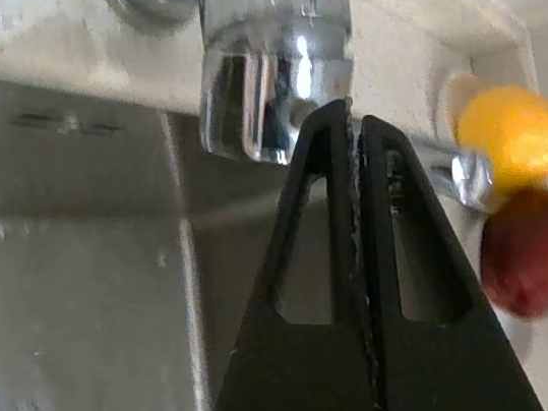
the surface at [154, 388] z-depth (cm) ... 48.2
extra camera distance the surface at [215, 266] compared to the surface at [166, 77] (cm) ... 27.7
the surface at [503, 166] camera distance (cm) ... 45.9
